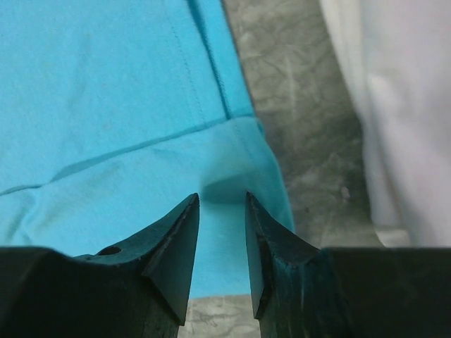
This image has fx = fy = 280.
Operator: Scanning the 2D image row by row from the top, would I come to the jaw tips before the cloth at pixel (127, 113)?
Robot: No.
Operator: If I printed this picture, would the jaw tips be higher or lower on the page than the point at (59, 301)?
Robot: The jaw tips are higher in the picture.
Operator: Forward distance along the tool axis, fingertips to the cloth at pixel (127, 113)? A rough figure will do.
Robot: Roughly 0.04 metres ahead of the tips.
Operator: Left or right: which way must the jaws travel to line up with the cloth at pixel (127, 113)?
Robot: Left, judging by the image.
